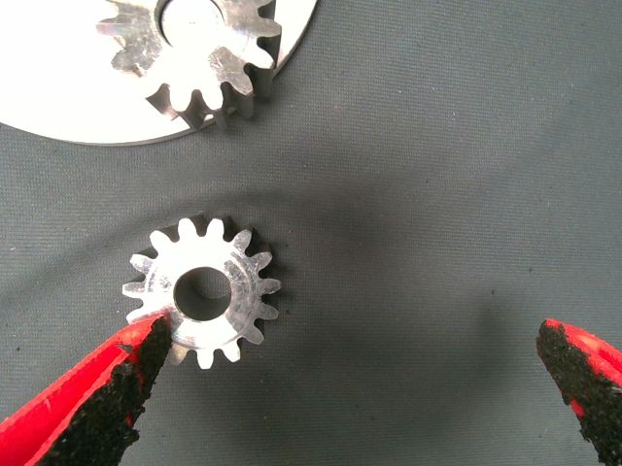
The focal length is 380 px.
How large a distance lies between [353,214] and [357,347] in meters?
0.05

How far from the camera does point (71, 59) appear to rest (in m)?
0.10

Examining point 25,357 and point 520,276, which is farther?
point 520,276

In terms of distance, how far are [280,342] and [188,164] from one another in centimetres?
6.5

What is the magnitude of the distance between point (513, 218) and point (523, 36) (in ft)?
0.21

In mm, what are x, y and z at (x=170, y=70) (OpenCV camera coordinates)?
(-34, -39, 88)

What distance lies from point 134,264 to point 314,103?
0.07 metres

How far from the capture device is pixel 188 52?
8.7 cm

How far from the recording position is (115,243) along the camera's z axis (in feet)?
0.38

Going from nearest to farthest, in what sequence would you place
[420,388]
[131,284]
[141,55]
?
1. [141,55]
2. [131,284]
3. [420,388]

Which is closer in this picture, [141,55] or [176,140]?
[141,55]

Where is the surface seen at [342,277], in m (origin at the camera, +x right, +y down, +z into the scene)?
(0.009, 0.013, 0.131)

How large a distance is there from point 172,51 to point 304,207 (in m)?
0.06

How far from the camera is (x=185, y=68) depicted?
0.286ft

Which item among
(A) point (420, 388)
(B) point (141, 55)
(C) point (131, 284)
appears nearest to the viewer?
(B) point (141, 55)

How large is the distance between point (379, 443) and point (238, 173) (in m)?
0.11

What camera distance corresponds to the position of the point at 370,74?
4.93 inches

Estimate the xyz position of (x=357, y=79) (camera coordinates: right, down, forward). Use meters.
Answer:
(0.013, -0.052, 0.125)

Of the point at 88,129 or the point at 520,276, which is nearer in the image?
the point at 88,129

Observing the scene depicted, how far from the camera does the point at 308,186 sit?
12.5 centimetres

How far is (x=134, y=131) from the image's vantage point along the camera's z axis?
0.358 ft

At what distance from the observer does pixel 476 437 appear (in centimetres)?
14.7

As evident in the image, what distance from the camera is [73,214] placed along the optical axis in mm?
114
